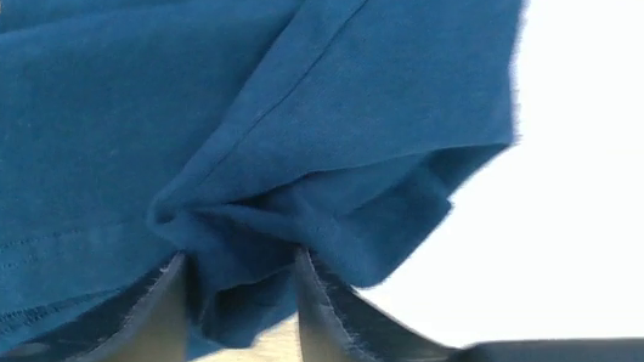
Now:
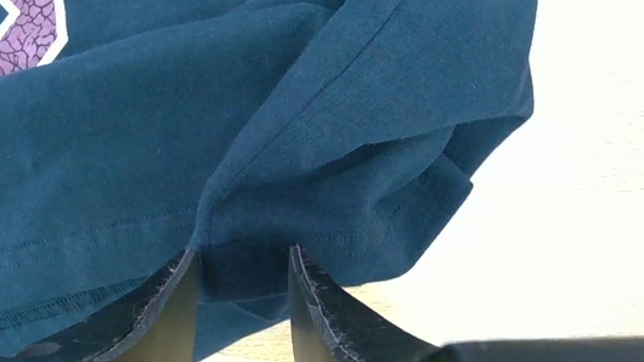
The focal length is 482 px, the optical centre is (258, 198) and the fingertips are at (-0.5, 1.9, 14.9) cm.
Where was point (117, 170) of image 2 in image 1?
[61, 173]
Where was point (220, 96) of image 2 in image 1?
[191, 94]
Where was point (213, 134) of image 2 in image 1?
[180, 135]
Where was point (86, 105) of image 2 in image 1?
[25, 96]
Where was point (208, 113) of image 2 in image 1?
[175, 112]
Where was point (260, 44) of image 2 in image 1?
[242, 39]
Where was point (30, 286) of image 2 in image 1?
out of view
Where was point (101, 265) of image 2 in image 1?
[40, 281]
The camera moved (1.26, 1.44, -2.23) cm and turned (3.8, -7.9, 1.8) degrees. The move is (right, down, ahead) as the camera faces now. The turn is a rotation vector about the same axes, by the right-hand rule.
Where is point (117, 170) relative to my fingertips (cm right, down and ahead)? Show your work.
Same point in image 1: (61, 173)
Lens distortion: small
With the camera's turn undone = (61, 173) rotated by (-3.8, 7.9, -1.8) degrees = (135, 210)
Disparity in y = 210 - 170 = 40 px
Pixels from centre = 210 - 198 = 12 px
Depth = (focal length * move down - pixels from centre * move ahead) / disparity = (482 * 1.44 - 12 * (-2.23)) / 40 = (694.08 - (-26.76)) / 40 = 720.84 / 40 = 18.0 cm
Right of the camera = (x - centre x) * depth / focal length = (117 - 258) * 18.0 / 482 = -5.3 cm
Down from the camera = (y - centre y) * depth / focal length = (170 - 198) * 18.0 / 482 = -1.0 cm
Offset = (right, down, depth) - fingertips = (-5.3, -1.0, 18.0) - (-0.5, 1.9, 14.9) = (-4.8, -2.9, 3.1) cm
Between the fingers? no
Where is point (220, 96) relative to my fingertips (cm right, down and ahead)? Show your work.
Same point in image 1: (191, 94)
Lens distortion: small
With the camera's turn undone = (191, 94) rotated by (-3.8, 7.9, -1.8) degrees = (256, 129)
Disparity in x = 256 - 220 = 36 px
Pixels from centre = 256 - 258 = -2 px
Depth = (focal length * move right - pixels from centre * move ahead) / disparity = (482 * 1.26 - (-2) * (-2.23)) / 36 = (607.32 - 4.46) / 36 = 602.86 / 36 = 16.7 cm
Right of the camera = (x - centre x) * depth / focal length = (220 - 258) * 16.7 / 482 = -1.3 cm
Down from the camera = (y - centre y) * depth / focal length = (96 - 198) * 16.7 / 482 = -3.5 cm
Offset = (right, down, depth) - fingertips = (-1.3, -3.5, 16.7) - (-0.5, 1.9, 14.9) = (-0.8, -5.4, 1.8) cm
Between the fingers? no
